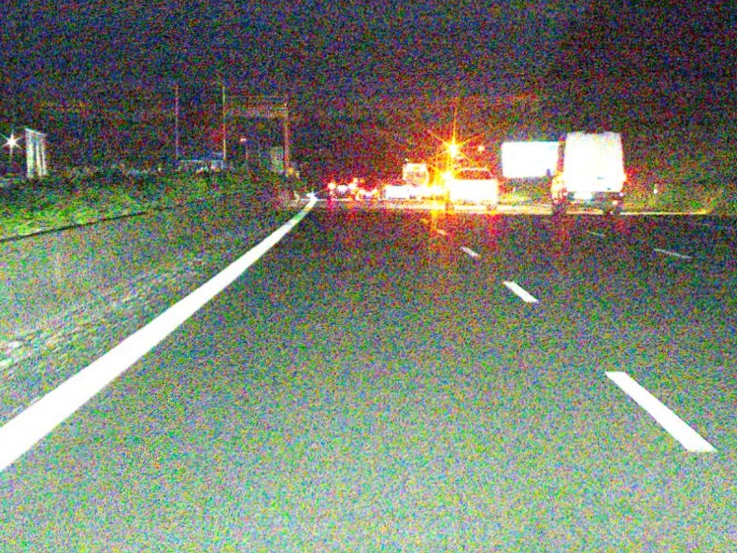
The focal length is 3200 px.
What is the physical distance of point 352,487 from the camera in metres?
15.0

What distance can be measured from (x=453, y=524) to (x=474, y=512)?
1.55 feet

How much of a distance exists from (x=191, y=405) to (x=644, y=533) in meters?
6.86

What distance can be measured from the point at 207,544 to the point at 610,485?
297cm

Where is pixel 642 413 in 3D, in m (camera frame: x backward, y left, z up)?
(-19.20, -1.64, -0.81)

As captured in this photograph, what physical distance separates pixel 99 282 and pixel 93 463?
17.3m

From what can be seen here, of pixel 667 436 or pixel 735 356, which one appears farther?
pixel 735 356

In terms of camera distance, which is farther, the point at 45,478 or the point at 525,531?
the point at 45,478

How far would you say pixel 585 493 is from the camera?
48.6 feet

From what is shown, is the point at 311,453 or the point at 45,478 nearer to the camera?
the point at 45,478

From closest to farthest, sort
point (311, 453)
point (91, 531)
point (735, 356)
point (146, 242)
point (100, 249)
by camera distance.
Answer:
point (91, 531) < point (311, 453) < point (735, 356) < point (100, 249) < point (146, 242)

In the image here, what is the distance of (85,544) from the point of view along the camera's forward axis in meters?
12.7

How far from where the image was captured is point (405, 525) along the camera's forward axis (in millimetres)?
13346

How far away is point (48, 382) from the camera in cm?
2167

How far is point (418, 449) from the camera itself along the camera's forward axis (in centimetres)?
1684

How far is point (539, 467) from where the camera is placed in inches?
621

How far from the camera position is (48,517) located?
13734 mm

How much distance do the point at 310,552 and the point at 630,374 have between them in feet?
34.2

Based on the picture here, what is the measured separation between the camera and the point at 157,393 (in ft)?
68.1

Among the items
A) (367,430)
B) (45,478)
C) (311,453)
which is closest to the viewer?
(45,478)

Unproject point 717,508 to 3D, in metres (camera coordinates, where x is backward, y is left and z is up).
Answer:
(-14.11, -1.54, -1.01)

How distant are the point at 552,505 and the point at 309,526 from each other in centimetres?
143

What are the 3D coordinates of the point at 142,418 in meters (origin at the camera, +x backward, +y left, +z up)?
(-18.85, 1.33, -0.83)
